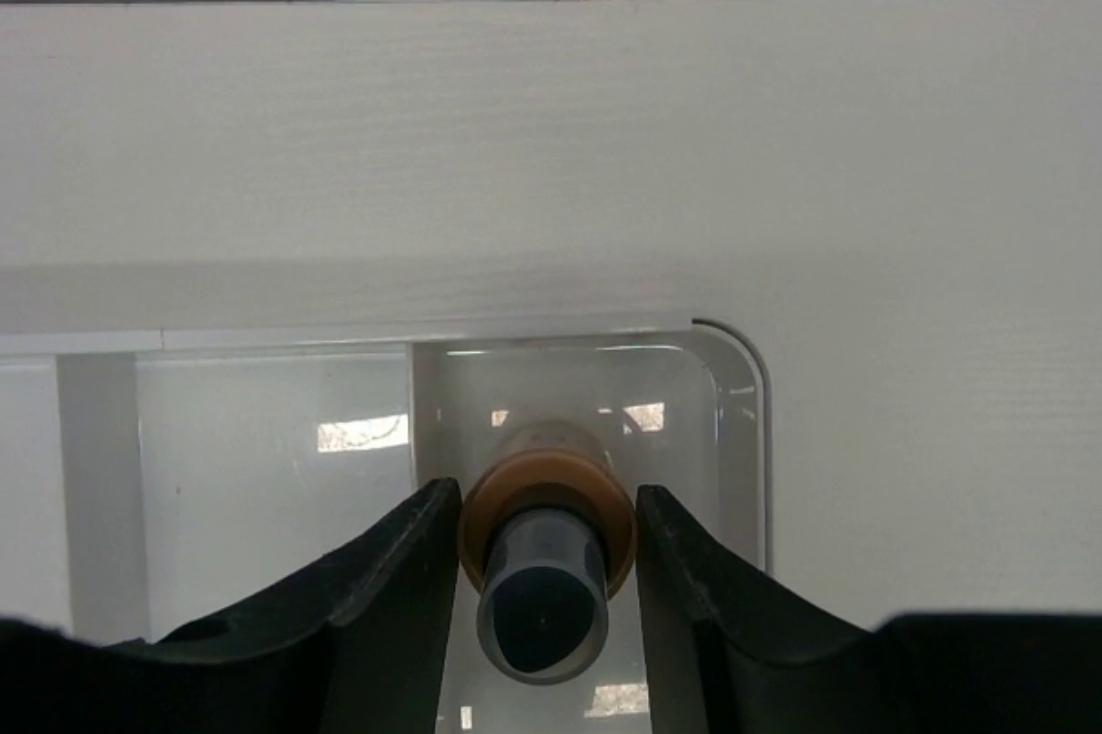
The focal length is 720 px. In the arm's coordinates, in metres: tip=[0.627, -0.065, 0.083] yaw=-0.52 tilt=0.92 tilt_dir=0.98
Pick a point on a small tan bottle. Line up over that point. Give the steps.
Small tan bottle: at (547, 476)
Where the gripper would land: (549, 499)
Error right in the image ≈ -0.002 m
Error up in the image ≈ 0.005 m
Image right, in the arm's axes = (cos(yaw), sin(yaw)) = (cos(-0.52), sin(-0.52)) = (0.868, -0.497)
Image up, in the arm's axes = (-sin(yaw), cos(yaw)) = (0.497, 0.868)
Move = error right × image right + error up × image up = -0.002 × (0.868, -0.497) + 0.005 × (0.497, 0.868) = (0.001, 0.005) m
Target = tip + move = (0.627, -0.065) + (0.001, 0.005) = (0.628, -0.060) m
Length of the move = √(0.001² + 0.005²) = 0.005 m
Lined up to begin with (within 0.02 m)? 0.005 < 0.02, so yes
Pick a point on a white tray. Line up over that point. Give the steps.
White tray: at (736, 361)
Where the gripper would land: (549, 499)
Error right in the image ≈ 0.055 m
Error up in the image ≈ 0.034 m
Image right, in the arm's axes = (cos(yaw), sin(yaw)) = (cos(-0.52), sin(-0.52)) = (0.868, -0.497)
Image up, in the arm's axes = (-sin(yaw), cos(yaw)) = (0.497, 0.868)
Move = error right × image right + error up × image up = 0.055 × (0.868, -0.497) + 0.034 × (0.497, 0.868) = (0.065, 0.002) m
Target = tip + move = (0.627, -0.065) + (0.065, 0.002) = (0.692, -0.063) m
Length of the move = √(0.065² + 0.002²) = 0.065 m
Lined up to begin with (within 0.02 m)? 0.065 ≥ 0.02, so no
